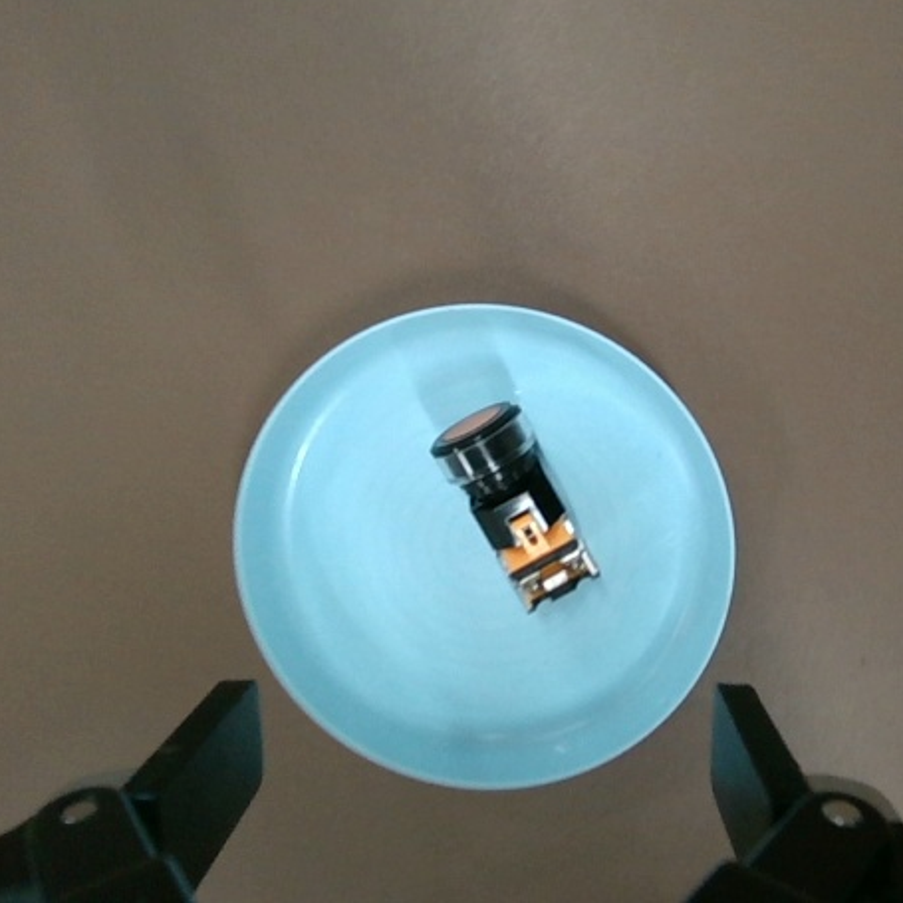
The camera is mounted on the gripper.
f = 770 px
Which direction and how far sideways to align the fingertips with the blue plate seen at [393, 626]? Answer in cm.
left: 4.6cm
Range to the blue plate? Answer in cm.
30.7cm
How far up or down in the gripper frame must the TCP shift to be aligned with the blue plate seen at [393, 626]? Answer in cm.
down: 2.7cm
